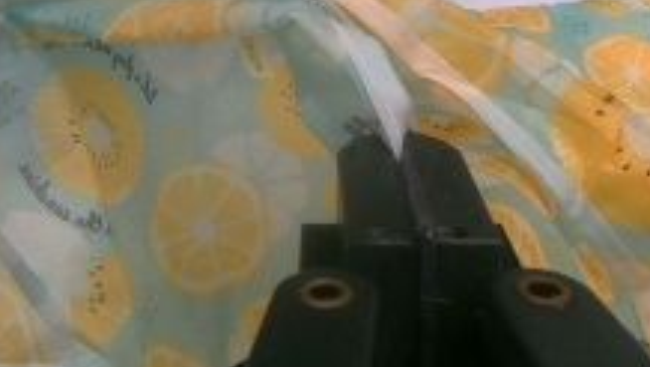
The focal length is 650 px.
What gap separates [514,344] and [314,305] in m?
0.02

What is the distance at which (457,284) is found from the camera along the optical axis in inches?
3.16

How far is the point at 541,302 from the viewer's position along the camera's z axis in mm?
70

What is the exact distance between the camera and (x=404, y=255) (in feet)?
0.27

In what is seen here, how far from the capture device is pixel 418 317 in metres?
0.08

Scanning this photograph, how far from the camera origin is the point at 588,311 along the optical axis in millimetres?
69

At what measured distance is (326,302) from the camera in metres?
0.07

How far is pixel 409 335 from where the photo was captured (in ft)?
0.27

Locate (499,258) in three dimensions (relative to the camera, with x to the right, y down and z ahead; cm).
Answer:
(2.2, 0.9, 8.1)

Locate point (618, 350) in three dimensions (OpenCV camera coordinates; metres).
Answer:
(0.028, 0.016, 0.062)

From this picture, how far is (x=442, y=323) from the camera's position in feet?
0.26

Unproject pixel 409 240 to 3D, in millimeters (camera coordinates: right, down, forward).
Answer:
(11, 7, 82)

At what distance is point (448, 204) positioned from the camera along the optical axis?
0.291ft
